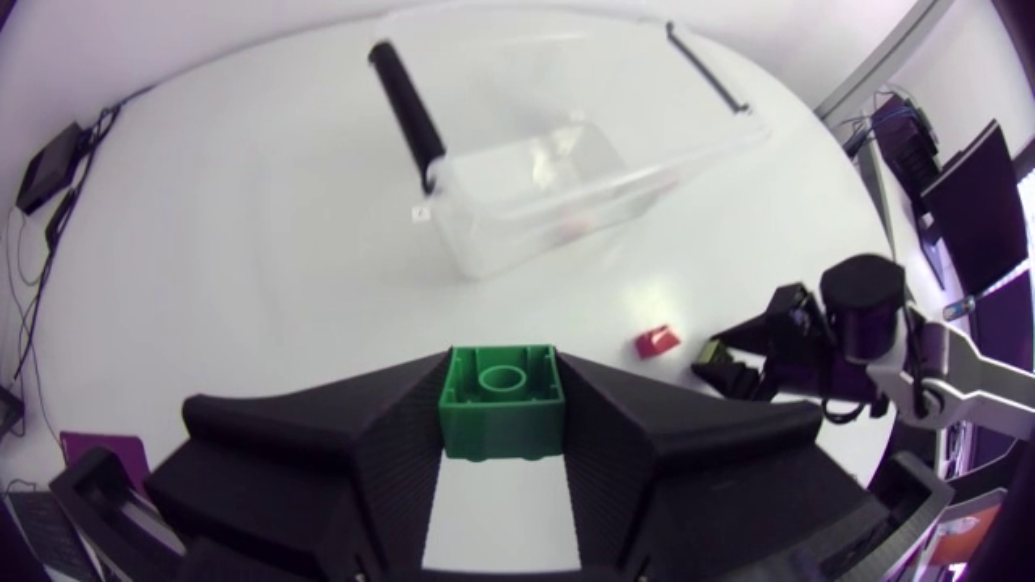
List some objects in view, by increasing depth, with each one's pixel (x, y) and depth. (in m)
red plastic block: [654, 341], 0.305 m
clear plastic container: [532, 131], 0.392 m

